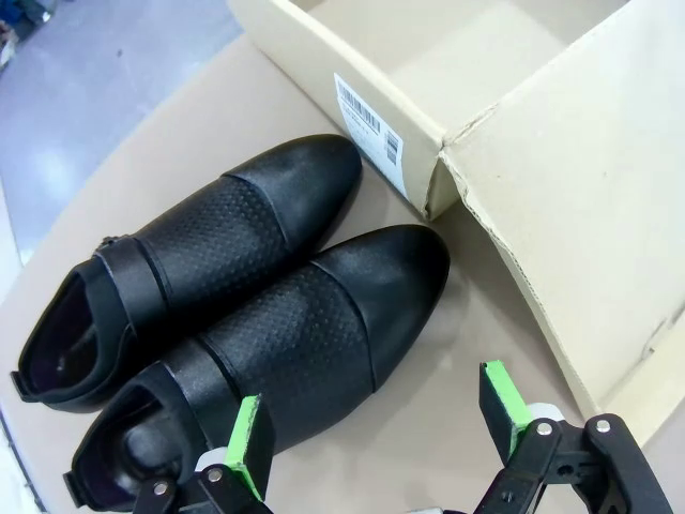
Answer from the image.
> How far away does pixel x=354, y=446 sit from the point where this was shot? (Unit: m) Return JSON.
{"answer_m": 0.240}
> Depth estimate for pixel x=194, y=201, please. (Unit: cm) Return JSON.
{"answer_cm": 22.0}
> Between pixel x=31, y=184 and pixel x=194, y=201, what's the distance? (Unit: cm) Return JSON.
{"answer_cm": 191.8}
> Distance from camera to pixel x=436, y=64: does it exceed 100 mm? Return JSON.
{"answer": true}
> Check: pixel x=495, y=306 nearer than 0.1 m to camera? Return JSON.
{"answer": false}
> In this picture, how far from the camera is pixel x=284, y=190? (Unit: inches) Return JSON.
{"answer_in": 8.8}
